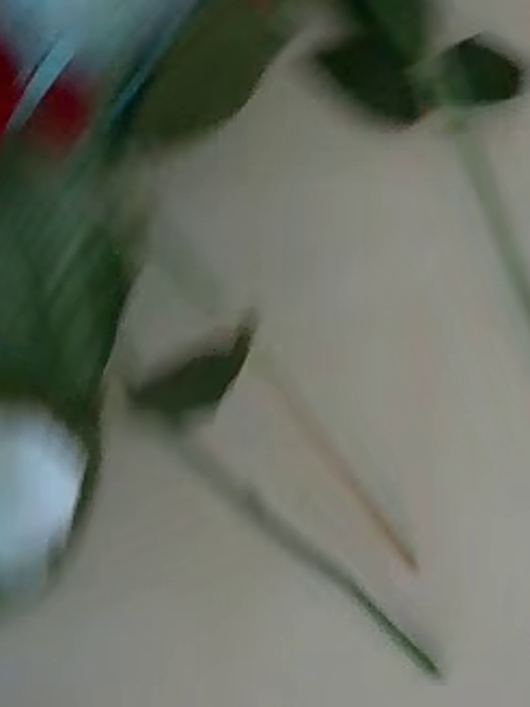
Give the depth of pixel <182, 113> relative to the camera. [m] about 0.322 metres
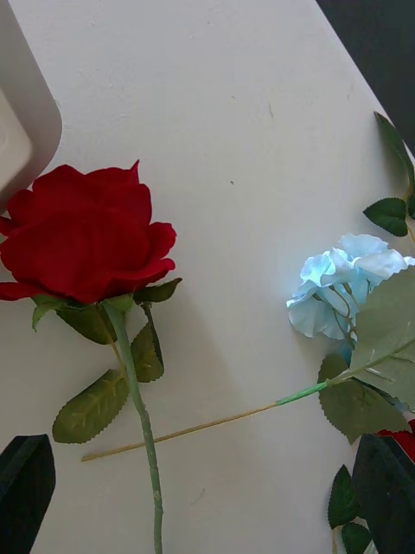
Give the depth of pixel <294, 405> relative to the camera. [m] about 0.289 metres
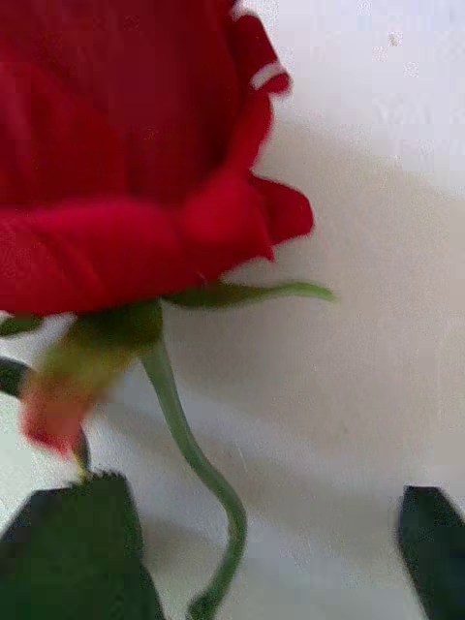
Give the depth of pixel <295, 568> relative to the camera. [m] about 0.104 metres
